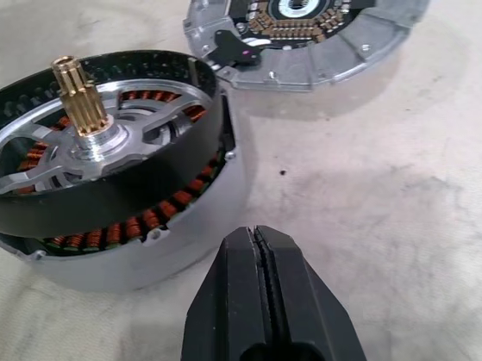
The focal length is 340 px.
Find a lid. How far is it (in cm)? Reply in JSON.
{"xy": [264, 45], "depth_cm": 13.4}
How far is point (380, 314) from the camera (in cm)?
9.7
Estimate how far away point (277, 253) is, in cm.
7.5
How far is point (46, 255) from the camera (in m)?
0.096
